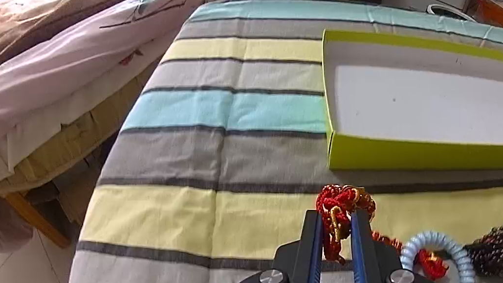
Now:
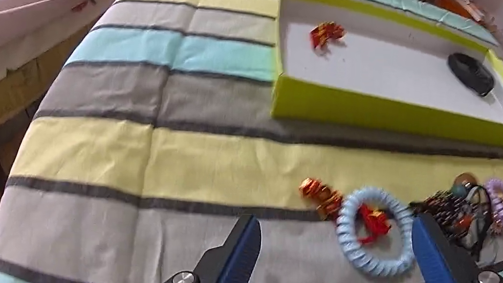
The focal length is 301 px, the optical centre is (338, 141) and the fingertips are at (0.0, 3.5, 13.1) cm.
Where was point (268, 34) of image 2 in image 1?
[317, 82]
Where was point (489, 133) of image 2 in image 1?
out of view
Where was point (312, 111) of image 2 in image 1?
[367, 161]
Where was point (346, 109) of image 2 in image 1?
[401, 156]
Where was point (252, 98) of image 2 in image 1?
[308, 152]
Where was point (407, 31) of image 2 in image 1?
[453, 56]
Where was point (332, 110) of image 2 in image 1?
[387, 158]
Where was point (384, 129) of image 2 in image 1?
[439, 169]
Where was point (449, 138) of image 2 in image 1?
out of view
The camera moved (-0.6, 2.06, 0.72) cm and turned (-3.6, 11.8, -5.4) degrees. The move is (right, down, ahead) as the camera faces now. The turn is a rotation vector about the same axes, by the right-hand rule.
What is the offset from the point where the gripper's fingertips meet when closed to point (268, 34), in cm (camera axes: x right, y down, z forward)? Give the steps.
In image 1: (317, 82)
Lens distortion: too large to triangulate
Depth: about 25.7 cm
Right of the camera: about -6.4 cm
Down from the camera: about -9.7 cm
From the fingertips = (right, down, depth) - fingertips = (-6.4, -9.7, 25.7) - (0.0, 3.5, 13.1) = (-6.4, -13.2, 12.6) cm
Between the fingers? no
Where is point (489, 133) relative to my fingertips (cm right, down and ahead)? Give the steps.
In image 1: out of view, so can't triangulate
Depth: about 24.8 cm
Right of the camera: about 13.6 cm
Down from the camera: about -0.7 cm
From the fingertips = (right, down, depth) - fingertips = (13.6, -0.7, 24.8) - (0.0, 3.5, 13.1) = (13.6, -4.2, 11.7) cm
Between the fingers? no
